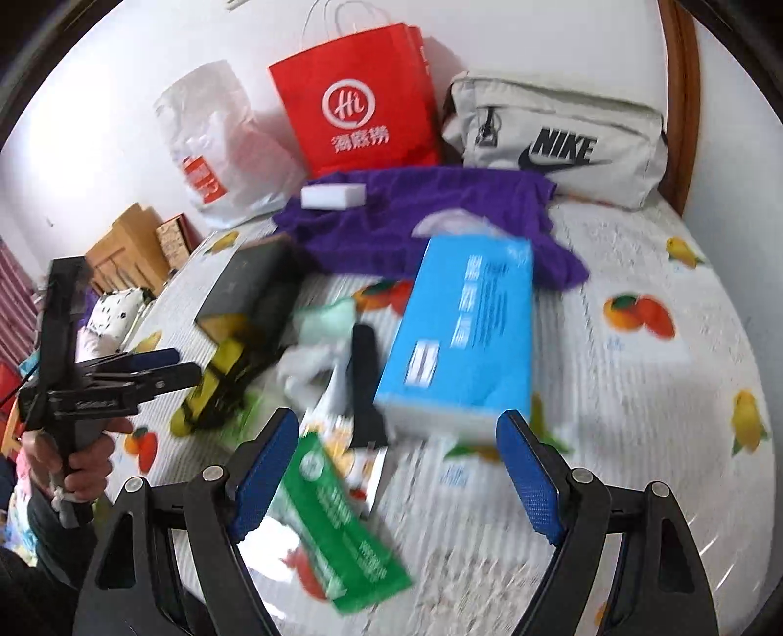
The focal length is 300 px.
the blue tissue pack width, estimated	8.4 centimetres.
the green sachet camera range	14.2 centimetres.
farther of the blue tissue pack and the white Nike bag at 602,148	The white Nike bag.
